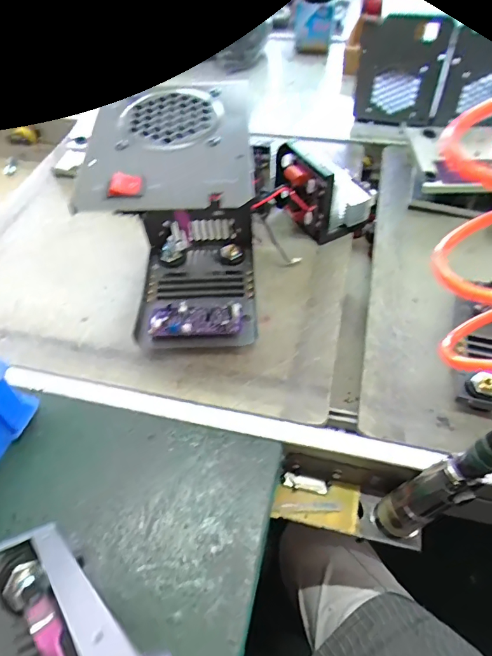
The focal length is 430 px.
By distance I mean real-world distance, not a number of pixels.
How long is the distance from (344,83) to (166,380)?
31.31 inches

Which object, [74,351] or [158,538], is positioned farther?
[74,351]

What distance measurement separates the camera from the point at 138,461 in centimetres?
44.7

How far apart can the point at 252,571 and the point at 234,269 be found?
374 mm

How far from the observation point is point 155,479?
0.433m

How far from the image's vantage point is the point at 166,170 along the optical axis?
0.369 meters

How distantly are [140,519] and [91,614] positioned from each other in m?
0.260

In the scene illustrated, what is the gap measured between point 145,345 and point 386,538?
34.3 cm

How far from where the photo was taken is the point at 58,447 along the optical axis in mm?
461

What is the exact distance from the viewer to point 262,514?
16.12 inches

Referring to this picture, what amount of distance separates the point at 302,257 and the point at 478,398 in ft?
0.979

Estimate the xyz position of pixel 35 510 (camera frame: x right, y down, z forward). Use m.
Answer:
(-0.207, 0.179, 0.423)

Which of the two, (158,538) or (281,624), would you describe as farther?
(281,624)

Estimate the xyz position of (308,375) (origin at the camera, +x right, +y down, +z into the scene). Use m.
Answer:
(0.074, 0.056, 0.508)

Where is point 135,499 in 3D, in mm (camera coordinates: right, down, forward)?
(-109, 169, 423)

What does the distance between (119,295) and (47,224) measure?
243mm

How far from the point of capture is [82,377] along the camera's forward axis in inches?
20.36

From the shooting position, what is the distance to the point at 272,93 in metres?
1.091

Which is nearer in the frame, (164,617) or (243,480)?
(164,617)

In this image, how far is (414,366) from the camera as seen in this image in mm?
512

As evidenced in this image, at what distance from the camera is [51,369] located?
526 millimetres

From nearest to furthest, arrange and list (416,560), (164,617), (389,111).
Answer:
(164,617) < (389,111) < (416,560)

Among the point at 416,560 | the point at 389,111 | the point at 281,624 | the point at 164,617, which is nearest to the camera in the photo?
the point at 164,617
